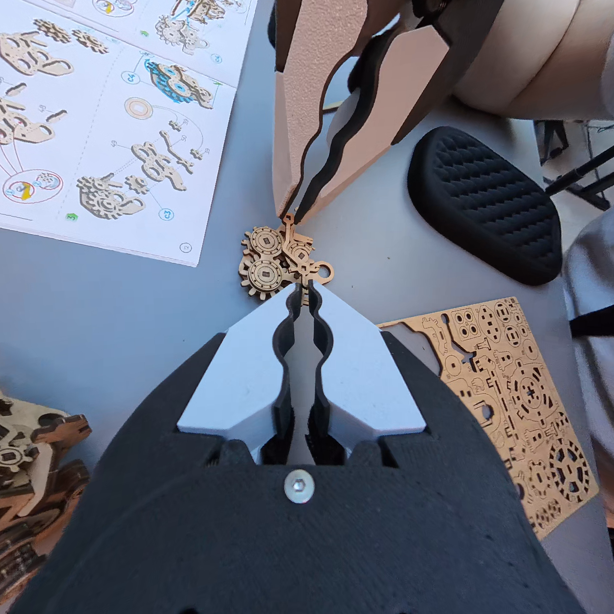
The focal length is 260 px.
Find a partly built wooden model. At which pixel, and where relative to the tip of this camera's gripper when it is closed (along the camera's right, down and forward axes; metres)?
(30, 465), offset (-0.091, 0.067, -0.067)

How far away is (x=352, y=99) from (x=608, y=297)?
11.68 inches

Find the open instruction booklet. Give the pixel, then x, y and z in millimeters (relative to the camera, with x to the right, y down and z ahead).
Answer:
(109, 126), at (-118, -108, 154)

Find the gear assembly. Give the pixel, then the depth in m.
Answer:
[282,262], 0.166 m

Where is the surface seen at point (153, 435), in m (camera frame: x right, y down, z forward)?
(-0.037, 0.031, 0.063)

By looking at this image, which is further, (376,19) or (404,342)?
(404,342)

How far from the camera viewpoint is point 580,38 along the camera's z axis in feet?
0.764

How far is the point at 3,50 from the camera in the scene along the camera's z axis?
0.142m

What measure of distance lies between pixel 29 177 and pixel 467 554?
0.222 metres

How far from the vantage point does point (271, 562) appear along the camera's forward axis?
41 millimetres

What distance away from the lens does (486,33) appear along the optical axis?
11.1 cm

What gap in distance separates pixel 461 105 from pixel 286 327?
37.7 cm

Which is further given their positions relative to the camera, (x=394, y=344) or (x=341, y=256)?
(x=341, y=256)

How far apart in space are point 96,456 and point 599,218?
45.2 cm

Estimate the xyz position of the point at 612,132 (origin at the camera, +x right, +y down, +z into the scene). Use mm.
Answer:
(2819, -1611, 2374)

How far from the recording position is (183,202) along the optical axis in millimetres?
159

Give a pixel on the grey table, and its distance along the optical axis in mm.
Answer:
(99, 305), 130 mm

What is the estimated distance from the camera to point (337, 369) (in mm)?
81

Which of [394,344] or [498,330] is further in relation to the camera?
[498,330]

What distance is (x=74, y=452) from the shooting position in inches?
4.41

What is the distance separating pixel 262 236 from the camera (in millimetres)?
162
